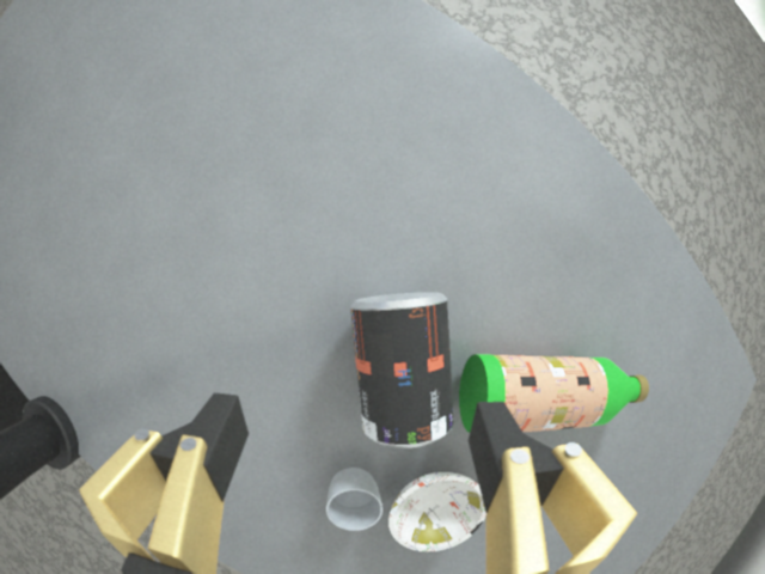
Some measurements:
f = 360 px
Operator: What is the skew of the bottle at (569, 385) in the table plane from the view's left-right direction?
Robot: 6 degrees
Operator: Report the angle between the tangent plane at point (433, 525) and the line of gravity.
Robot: 40 degrees
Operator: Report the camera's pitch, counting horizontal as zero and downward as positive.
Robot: 84 degrees
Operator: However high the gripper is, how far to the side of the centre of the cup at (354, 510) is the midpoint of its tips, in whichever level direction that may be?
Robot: 16 centimeters
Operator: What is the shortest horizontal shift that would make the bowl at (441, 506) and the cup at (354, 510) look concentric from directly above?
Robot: 8 centimeters
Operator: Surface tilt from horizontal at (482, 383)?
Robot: 89 degrees
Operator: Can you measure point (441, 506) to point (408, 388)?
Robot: 18 centimeters
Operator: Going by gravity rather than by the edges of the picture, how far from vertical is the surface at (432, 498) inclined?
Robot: 90 degrees
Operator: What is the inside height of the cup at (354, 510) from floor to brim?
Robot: 3 centimeters
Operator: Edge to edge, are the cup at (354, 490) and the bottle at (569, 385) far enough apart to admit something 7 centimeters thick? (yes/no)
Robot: yes
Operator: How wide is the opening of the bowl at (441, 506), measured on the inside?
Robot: 9 centimeters
